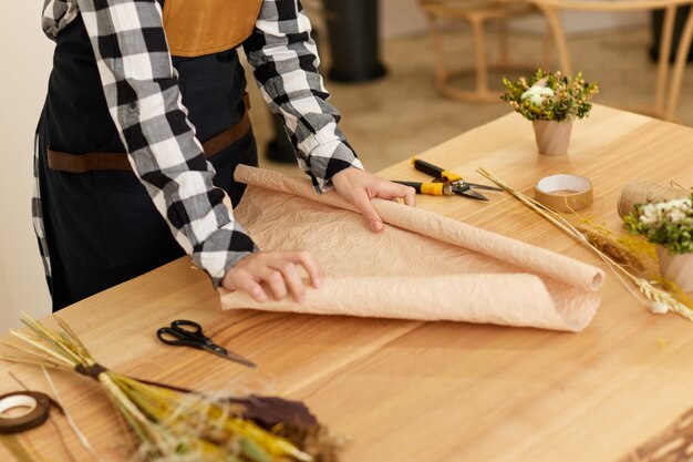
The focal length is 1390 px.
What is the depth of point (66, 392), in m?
2.05
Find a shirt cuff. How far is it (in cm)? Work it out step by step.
Pixel: (331, 163)
Edge pixels: (313, 180), (348, 146)
Size in the image = √((348 − 313)² + (180 − 146)²) = 49 px
True size ≈ 8.3 cm
Depth = focal length × true size ÷ size in the image = 1390 × 8.3 ÷ 49 = 235.4 cm
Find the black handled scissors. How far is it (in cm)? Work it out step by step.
Pixel: (196, 340)
Edge pixels: (162, 327), (257, 365)
Size in the image = √((257 − 162)² + (365 − 327)²) = 102 px
True size ≈ 15.8 cm
Depth = focal length × true size ÷ size in the image = 1390 × 15.8 ÷ 102 = 215.3 cm
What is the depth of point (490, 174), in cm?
253.8
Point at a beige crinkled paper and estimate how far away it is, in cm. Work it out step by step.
Pixel: (411, 262)
Edge pixels: (235, 215), (597, 305)
Size in the image = √((597 − 235)² + (305 − 215)²) = 373 px
True size ≈ 58.2 cm
Depth = focal length × true size ÷ size in the image = 1390 × 58.2 ÷ 373 = 216.9 cm
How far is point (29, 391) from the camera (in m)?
2.04
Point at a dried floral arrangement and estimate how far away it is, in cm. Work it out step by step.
Pixel: (550, 96)
Edge pixels: (500, 95), (598, 92)
Size in the image = √((598 − 500)² + (95 − 92)²) = 98 px
True size ≈ 18.2 cm
Depth = focal length × true size ÷ size in the image = 1390 × 18.2 ÷ 98 = 258.1 cm
